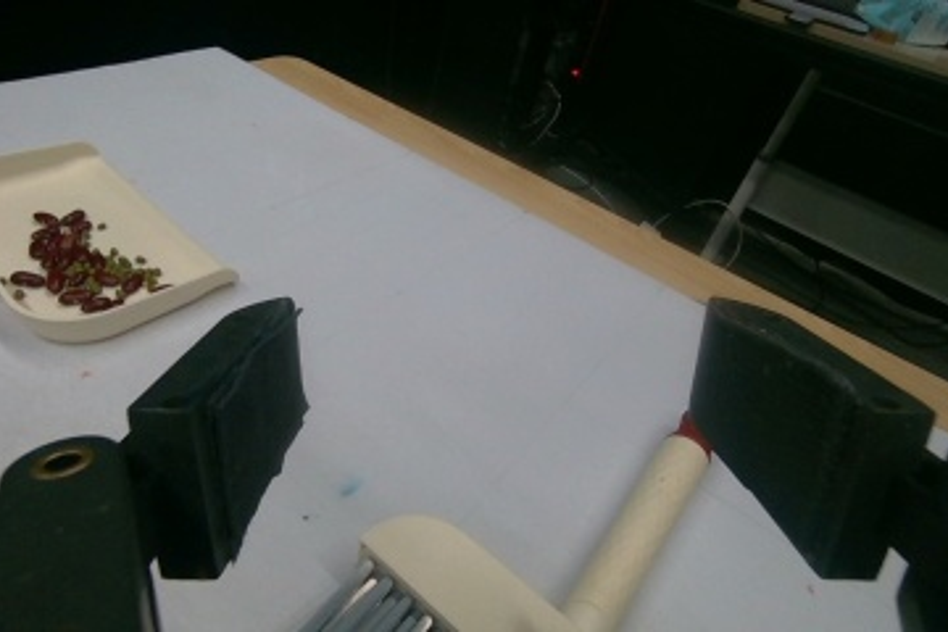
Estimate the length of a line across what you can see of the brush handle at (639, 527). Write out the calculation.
Real size: about 2.0 cm
Opposite edges: (618, 515), (661, 540)
Size in pixels = sqrt((661 - 618)^2 + (540 - 515)^2) = 50 px
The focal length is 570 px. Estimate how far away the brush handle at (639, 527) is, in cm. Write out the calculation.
Distance = focal length * real size / size in pixels = 570 * 2.0 / 50 = 22.8 cm
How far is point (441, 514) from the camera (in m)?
0.248
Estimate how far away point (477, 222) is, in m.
0.429
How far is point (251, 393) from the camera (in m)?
0.077
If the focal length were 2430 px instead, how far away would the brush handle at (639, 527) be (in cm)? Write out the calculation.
Distance = focal length * real size / size in pixels = 2430 * 2.0 / 50 = 97.2 cm
